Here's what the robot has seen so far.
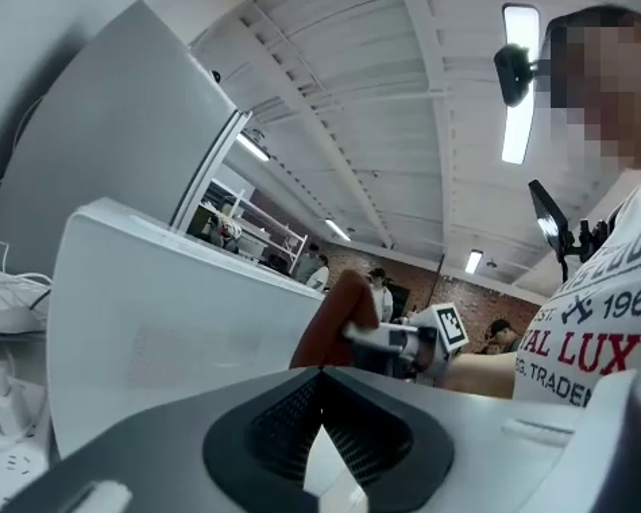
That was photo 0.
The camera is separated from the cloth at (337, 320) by 21.6 cm.
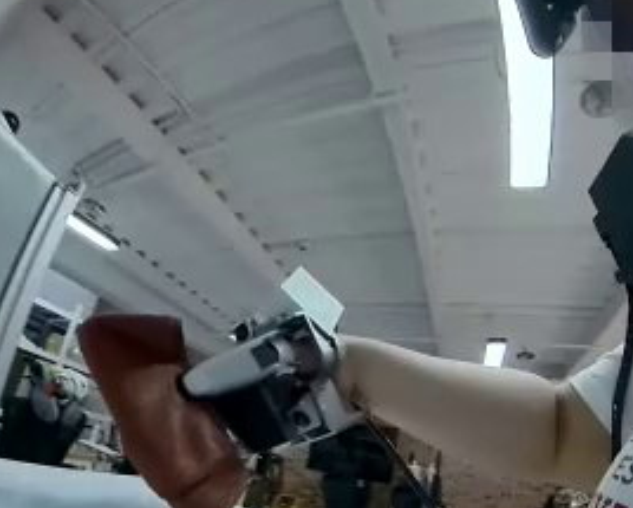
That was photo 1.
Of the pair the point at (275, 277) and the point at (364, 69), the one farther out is the point at (275, 277).
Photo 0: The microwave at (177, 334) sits 15.4 cm from the camera.
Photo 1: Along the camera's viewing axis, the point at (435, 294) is 332.0 cm out.
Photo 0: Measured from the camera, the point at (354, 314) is 22.3 cm away.
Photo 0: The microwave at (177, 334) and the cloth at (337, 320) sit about 16.2 cm from each other.
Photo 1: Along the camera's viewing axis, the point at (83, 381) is 168.5 cm out.
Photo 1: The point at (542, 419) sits 30.4 cm from the camera.
